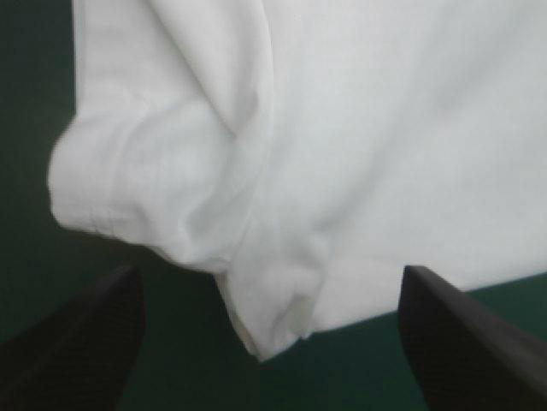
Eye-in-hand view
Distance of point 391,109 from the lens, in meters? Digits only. 0.159
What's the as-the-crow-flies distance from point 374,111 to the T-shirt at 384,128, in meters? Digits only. 0.007
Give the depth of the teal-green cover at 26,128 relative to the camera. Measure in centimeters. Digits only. 15.8
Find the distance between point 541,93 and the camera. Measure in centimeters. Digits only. 15.8
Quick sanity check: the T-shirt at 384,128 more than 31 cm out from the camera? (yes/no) No
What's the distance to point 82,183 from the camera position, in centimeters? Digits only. 15.8
